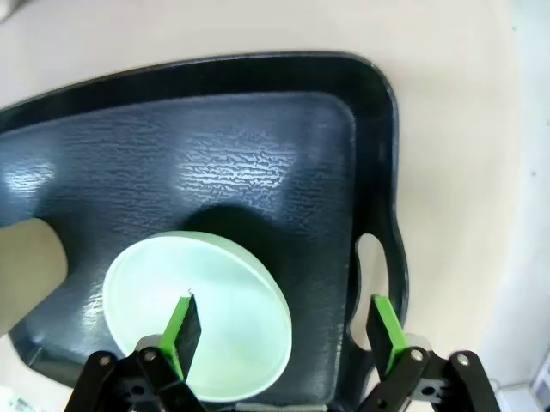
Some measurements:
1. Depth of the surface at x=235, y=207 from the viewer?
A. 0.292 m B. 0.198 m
B
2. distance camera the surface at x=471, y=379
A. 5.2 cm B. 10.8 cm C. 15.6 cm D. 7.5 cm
D
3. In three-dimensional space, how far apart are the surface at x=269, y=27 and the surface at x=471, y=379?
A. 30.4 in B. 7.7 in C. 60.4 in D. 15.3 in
B
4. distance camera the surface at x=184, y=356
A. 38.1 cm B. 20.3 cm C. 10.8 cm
C
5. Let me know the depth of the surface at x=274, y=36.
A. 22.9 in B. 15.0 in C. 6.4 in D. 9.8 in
C
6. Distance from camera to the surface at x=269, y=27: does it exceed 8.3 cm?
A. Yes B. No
A
